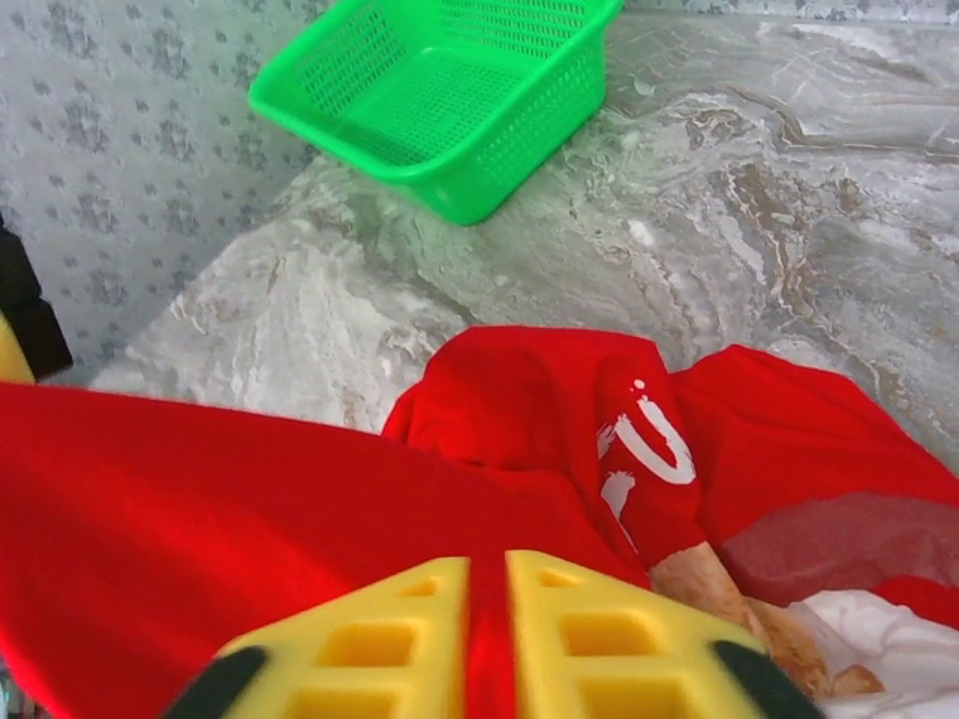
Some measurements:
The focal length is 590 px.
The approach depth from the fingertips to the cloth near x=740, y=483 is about 17 cm.
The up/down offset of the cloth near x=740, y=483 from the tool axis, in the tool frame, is 11 cm down.
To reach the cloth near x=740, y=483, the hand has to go right.
